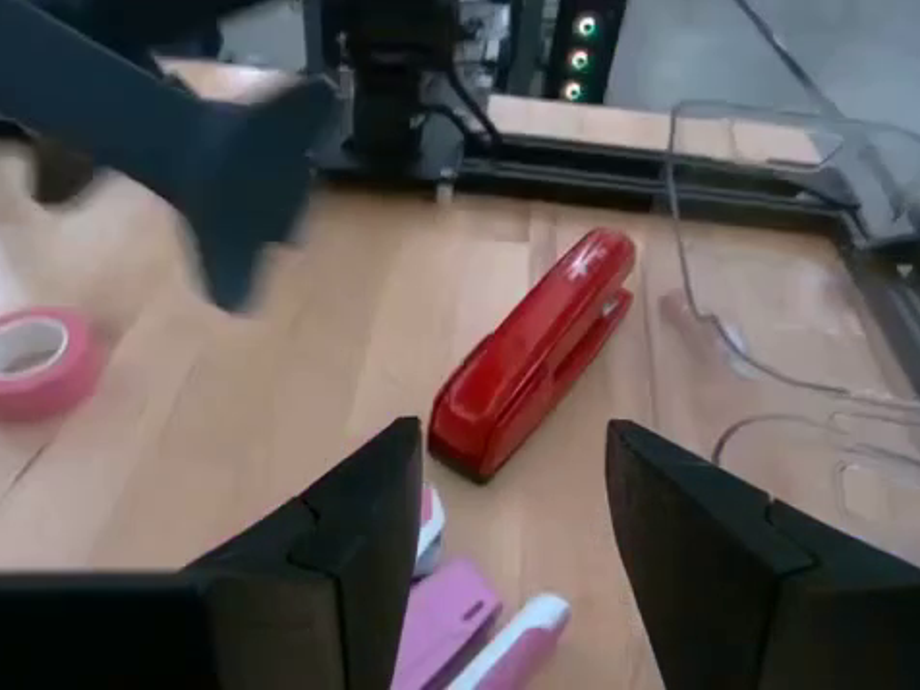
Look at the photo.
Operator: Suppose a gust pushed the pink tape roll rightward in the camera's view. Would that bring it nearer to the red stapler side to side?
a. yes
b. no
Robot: a
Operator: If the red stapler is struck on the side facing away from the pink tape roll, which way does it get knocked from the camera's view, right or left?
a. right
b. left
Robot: b
